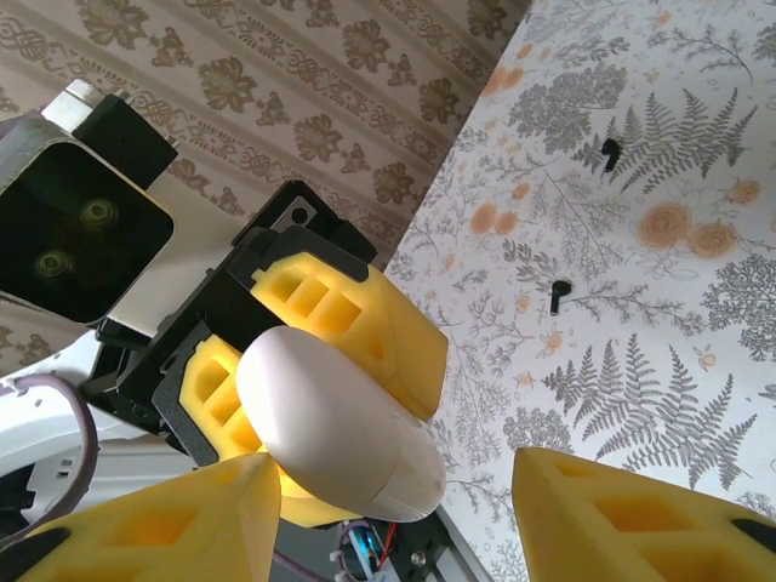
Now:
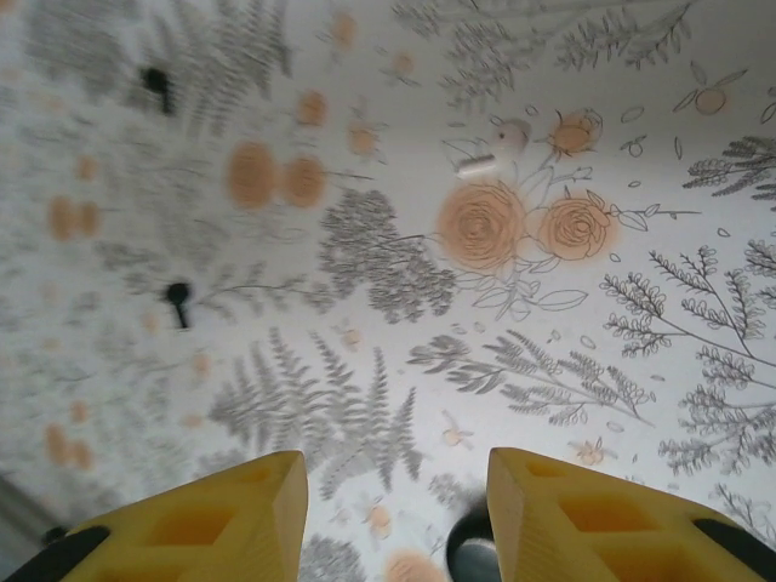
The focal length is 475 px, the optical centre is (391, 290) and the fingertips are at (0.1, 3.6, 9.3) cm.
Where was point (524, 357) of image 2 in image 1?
out of view
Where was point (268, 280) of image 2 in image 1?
[645, 300]
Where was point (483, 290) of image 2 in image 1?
out of view
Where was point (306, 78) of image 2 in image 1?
[748, 169]
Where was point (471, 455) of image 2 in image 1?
out of view
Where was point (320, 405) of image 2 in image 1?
[653, 402]
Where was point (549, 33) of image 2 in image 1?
out of view
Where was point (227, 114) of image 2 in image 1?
[661, 181]
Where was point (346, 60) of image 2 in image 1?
out of view
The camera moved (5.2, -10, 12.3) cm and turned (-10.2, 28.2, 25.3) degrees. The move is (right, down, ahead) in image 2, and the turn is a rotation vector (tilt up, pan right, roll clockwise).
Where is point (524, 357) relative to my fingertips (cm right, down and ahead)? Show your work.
In image 1: out of view, so can't triangulate
Estimated depth ≈ 21.4 cm
Right of the camera = (x - centre x) × depth / focal length = (524 - 391) × 21.4 / 475 = 6.0 cm
Down from the camera = (y - centre y) × depth / focal length = (357 - 290) × 21.4 / 475 = 3.0 cm
From the fingertips = (right, down, depth) - fingertips = (6.0, 3.0, 21.4) - (0.1, 3.6, 9.3) = (5.9, -0.6, 12.1) cm
If I closed now, would that point be between the fingertips? no
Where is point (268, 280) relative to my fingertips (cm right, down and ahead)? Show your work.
In image 1: (645, 300)
Lens distortion: small
Without the rotation = (645, 300) rotated by (10.2, -28.2, -25.3) degrees = (364, 168)
Parallax in y = 168 - 280 = -112 px
Pixels from centre = 168 - 290 = -122 px
Depth = (focal length × move down - pixels from centre × move ahead) / parallax = (475 × (-10) - (-122) × 12.3) / (-112) = (-4750 - (-1500.6)) / (-112) = -3249.4 / (-112) = 29.0 cm
Right of the camera = (x - centre x) × depth / focal length = (268 - 391) × 29.0 / 475 = -7.5 cm
Down from the camera = (y - centre y) × depth / focal length = (280 - 290) × 29.0 / 475 = -0.6 cm
From the fingertips = (right, down, depth) - fingertips = (-7.5, -0.6, 29.0) - (0.1, 3.6, 9.3) = (-7.6, -4.2, 19.7) cm
If I closed now, would that point be between the fingertips? no
